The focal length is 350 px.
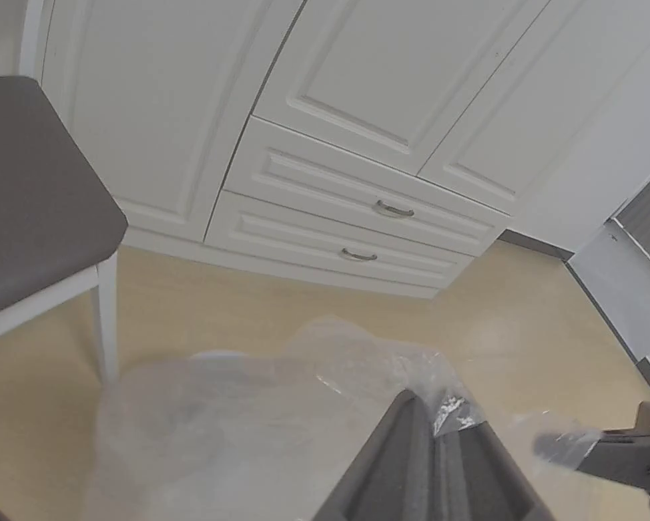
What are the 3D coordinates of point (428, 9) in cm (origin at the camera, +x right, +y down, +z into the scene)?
(15.8, -44.2, 49.3)

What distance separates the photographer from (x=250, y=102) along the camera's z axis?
61.2 cm

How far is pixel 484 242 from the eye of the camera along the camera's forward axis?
100.2 cm

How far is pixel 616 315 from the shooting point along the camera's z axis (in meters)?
2.008

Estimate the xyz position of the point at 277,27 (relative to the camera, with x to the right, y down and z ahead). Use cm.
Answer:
(-10.0, -37.8, 51.0)

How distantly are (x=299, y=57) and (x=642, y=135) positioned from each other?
6.899 ft

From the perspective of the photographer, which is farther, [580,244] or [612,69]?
[580,244]

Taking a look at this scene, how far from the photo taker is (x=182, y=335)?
781 mm

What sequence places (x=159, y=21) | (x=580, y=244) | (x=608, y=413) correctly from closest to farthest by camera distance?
(x=159, y=21)
(x=608, y=413)
(x=580, y=244)

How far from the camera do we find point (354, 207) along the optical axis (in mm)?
832

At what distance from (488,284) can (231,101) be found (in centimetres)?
135.2

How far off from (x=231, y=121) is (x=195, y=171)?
139 millimetres

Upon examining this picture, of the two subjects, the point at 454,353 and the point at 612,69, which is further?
the point at 454,353

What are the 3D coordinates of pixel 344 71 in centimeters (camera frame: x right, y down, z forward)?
(2.0, -34.2, 58.0)

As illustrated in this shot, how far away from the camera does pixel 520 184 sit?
83.9 cm

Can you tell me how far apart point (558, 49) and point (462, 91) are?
24.9 centimetres

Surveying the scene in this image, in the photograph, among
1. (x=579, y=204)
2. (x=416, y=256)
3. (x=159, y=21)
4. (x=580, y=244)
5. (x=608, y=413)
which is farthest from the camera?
(x=580, y=244)

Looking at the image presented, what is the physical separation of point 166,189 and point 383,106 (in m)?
0.489

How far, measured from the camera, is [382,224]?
89.0 centimetres

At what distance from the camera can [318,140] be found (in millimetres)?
686

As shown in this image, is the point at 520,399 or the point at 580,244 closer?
the point at 520,399

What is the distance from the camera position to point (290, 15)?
0.497 meters

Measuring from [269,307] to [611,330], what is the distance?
2212 millimetres
